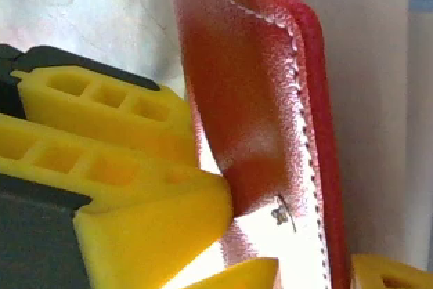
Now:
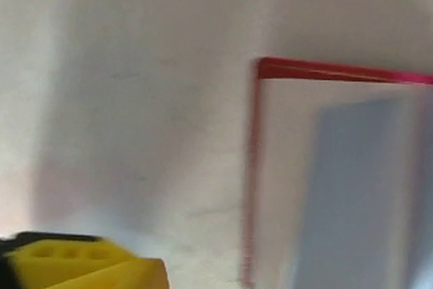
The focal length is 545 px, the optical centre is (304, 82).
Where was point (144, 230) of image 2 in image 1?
hidden
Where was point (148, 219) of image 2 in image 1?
hidden
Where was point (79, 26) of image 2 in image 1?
out of view
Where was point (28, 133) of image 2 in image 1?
out of view
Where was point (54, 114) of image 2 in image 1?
out of view
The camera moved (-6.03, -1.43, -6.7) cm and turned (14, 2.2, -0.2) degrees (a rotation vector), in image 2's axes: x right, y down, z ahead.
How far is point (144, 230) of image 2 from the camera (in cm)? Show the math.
Same point in image 1: hidden, so can't triangulate
Depth ≈ 31.5 cm
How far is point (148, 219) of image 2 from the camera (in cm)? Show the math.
Same point in image 1: hidden, so can't triangulate
Depth ≈ 31.1 cm
